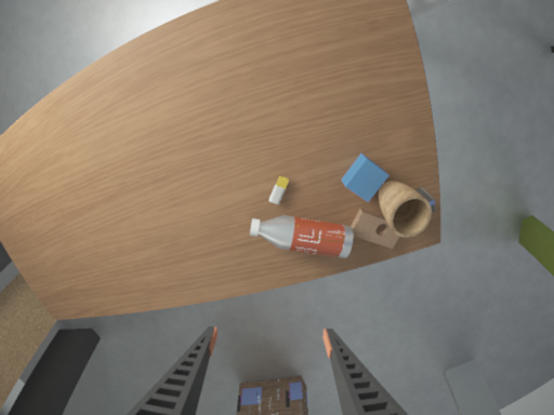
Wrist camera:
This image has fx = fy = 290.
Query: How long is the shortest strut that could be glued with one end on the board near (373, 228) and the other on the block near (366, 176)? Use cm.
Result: 3
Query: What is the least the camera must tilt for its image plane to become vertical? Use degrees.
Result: 65
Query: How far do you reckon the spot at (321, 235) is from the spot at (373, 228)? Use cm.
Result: 11
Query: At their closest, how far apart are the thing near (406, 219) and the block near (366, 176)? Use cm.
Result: 1
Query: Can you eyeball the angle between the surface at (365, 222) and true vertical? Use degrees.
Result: 89
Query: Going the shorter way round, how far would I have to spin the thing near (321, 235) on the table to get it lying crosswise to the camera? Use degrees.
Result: 10
